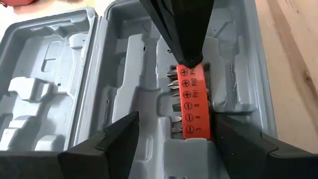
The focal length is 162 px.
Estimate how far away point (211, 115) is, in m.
0.106
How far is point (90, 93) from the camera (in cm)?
12.1
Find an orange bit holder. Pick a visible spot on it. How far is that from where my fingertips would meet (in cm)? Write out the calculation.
Where the fingertips would meet: pixel (175, 118), depth ≈ 11.0 cm
Orange bit holder: pixel (193, 106), depth ≈ 10.3 cm
Ahead = object depth − fingertip depth = 10.3 − 11.0 = -0.7 cm
Right of the fingertips ≈ 1.1 cm
Down from the fingertips ≈ -0.9 cm
Total distance = √(ahead² + right² + down²) = √((-0.7)² + 1.1² + (-0.9)²) = 1.6 cm
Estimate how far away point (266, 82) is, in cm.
9.6
